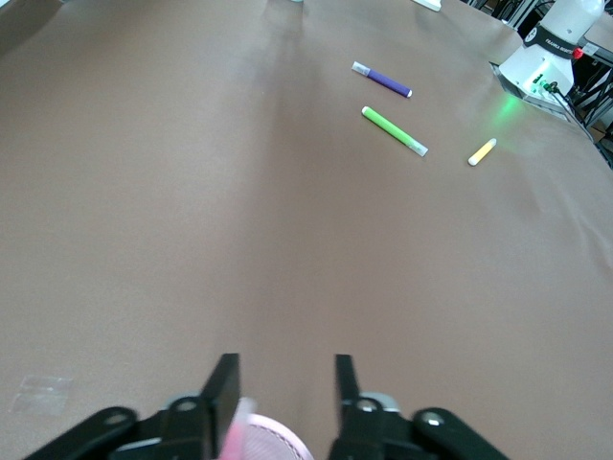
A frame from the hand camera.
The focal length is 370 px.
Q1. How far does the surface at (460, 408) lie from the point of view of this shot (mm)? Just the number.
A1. 342

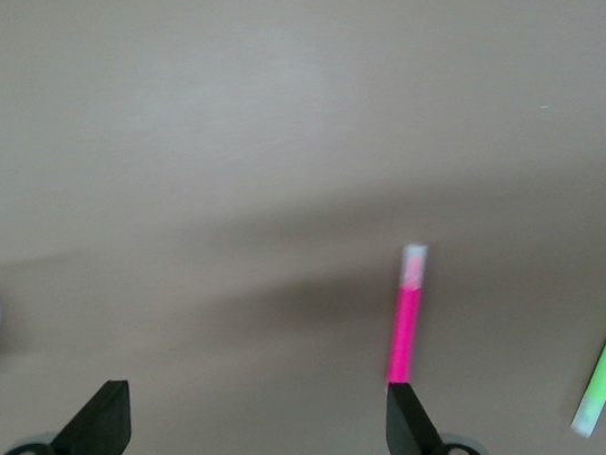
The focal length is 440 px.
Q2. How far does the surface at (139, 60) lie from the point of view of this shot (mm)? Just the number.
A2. 322

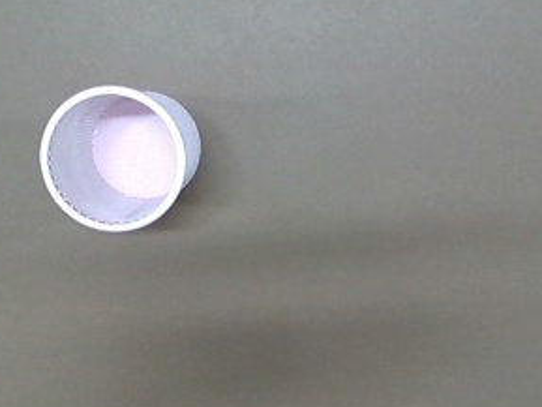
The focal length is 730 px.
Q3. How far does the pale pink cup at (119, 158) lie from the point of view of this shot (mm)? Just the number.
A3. 533

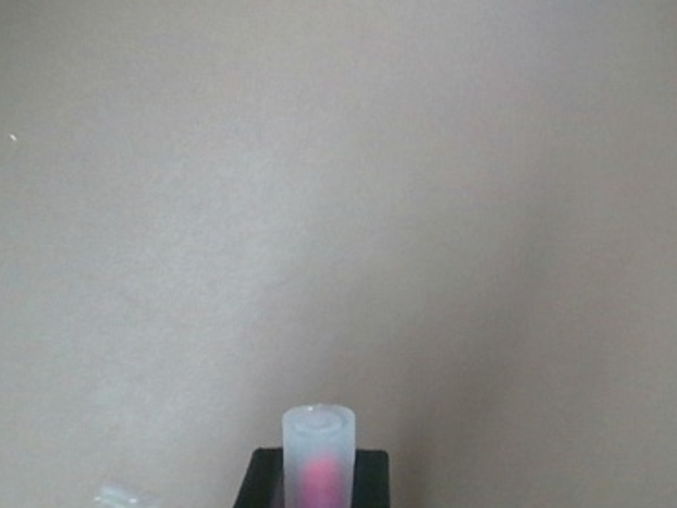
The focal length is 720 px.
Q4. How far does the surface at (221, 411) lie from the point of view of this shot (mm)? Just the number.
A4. 361

